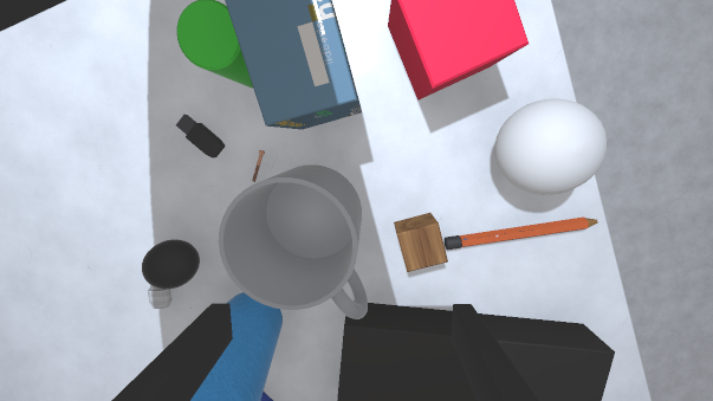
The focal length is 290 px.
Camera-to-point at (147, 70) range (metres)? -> 0.232 m, roughly.
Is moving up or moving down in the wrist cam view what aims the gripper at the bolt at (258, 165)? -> Camera frame says up.
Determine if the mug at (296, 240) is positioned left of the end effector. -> Yep.
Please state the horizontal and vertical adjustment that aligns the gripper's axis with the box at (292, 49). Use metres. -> 0.029 m left and 0.116 m up, then it's aligned.
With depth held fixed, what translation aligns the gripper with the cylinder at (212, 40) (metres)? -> Shift it 0.077 m left and 0.125 m up.
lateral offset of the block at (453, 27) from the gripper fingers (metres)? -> Roughly 0.060 m right.
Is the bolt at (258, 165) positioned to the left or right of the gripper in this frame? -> Left, no doubt.
